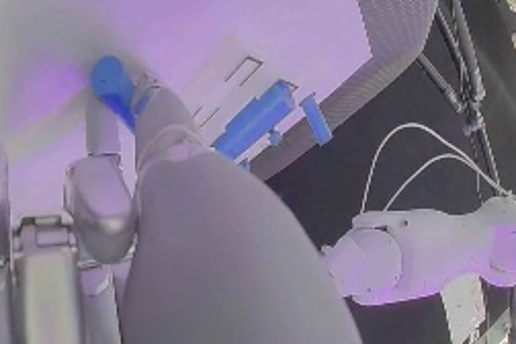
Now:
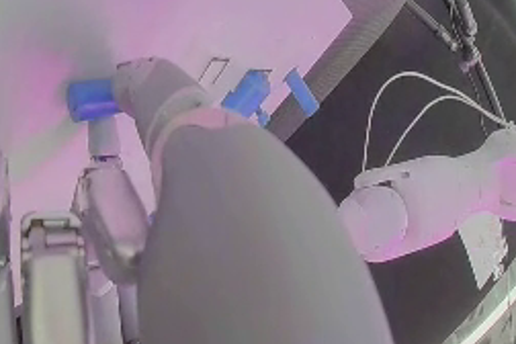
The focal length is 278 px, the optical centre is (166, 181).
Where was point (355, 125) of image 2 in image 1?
[354, 167]
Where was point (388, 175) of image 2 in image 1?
[386, 220]
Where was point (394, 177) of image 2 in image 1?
[392, 223]
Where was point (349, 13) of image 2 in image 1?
[370, 51]
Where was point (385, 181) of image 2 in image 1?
[383, 225]
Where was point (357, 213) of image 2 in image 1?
[354, 253]
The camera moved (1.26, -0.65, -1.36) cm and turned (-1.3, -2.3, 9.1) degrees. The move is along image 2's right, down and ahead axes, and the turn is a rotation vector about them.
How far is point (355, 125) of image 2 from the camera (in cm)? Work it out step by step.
In image 1: (354, 167)
Lens distortion: too large to triangulate
Depth by eye ≈ 67.8 cm
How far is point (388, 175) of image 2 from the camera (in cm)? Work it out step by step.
In image 1: (386, 220)
Lens distortion: too large to triangulate
Depth by eye ≈ 34.1 cm
